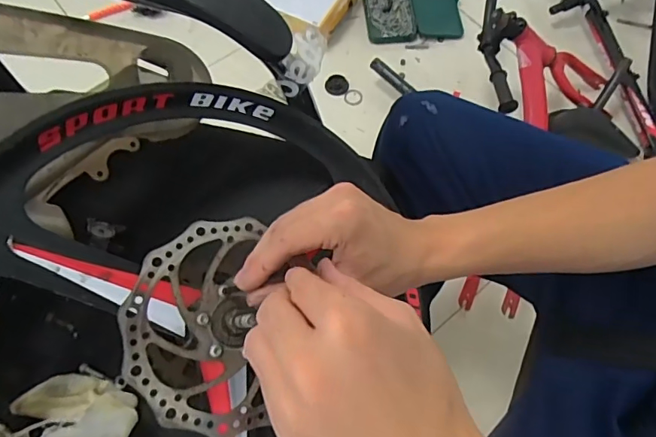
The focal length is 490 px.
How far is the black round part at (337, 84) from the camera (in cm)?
115.1
